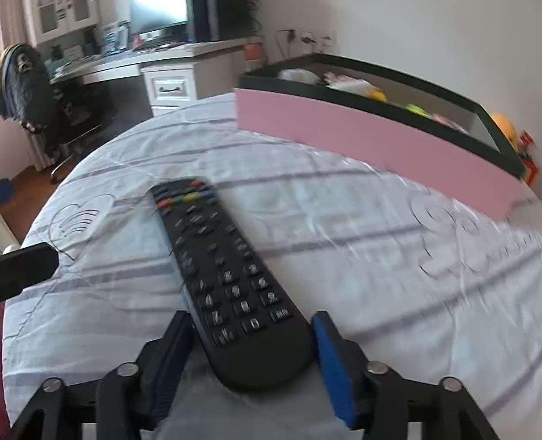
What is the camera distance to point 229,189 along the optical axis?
191 mm

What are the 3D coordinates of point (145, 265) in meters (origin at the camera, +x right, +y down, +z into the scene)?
(-0.070, 0.024, 0.138)

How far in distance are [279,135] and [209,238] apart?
15.5cm

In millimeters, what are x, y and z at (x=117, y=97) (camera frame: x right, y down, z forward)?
(-1301, -1115, 1920)

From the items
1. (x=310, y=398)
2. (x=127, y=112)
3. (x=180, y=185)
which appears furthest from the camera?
(x=127, y=112)

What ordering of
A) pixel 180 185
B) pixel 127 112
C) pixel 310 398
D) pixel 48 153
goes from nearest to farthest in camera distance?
1. pixel 310 398
2. pixel 180 185
3. pixel 48 153
4. pixel 127 112

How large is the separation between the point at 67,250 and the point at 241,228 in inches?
4.71

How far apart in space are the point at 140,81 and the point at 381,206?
7.316 ft

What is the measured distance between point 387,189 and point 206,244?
145mm

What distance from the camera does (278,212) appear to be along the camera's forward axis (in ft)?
0.572

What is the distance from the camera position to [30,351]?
0.293 feet

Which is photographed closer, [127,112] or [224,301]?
[224,301]

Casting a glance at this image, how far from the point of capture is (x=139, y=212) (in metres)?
0.171

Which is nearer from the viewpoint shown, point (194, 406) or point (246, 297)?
point (194, 406)

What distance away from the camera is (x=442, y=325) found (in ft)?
0.377

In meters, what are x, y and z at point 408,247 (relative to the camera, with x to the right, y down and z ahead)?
(0.088, 0.016, 0.156)

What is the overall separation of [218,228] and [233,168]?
0.257 ft

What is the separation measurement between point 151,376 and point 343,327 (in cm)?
8.7

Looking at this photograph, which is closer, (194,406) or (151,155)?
(194,406)

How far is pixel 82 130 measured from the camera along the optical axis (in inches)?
53.49

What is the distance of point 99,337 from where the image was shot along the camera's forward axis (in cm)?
10.3

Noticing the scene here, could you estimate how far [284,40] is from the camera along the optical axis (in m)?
1.154

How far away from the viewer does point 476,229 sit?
0.562 ft
